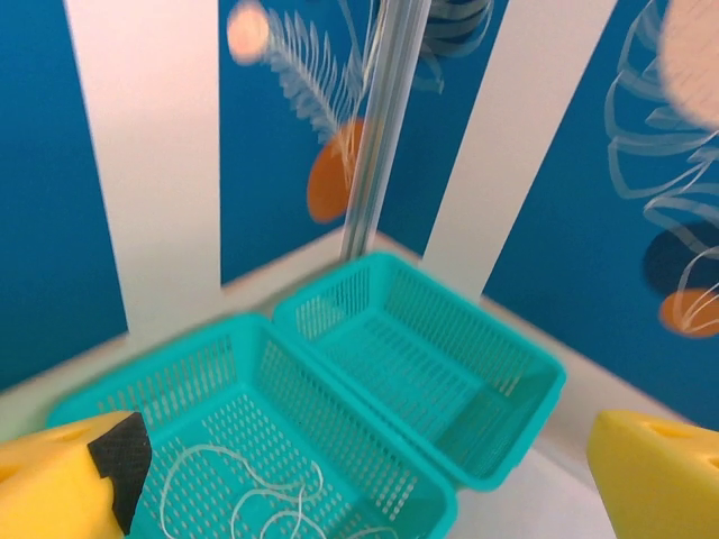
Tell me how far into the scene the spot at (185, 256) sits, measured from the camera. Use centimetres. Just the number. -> 50.5
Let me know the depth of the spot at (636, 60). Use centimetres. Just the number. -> 44.7
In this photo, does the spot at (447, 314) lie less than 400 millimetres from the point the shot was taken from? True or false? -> false
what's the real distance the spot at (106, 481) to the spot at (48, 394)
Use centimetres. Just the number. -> 47.0
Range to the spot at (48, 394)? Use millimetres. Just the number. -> 452
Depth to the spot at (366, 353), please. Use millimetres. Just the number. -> 708
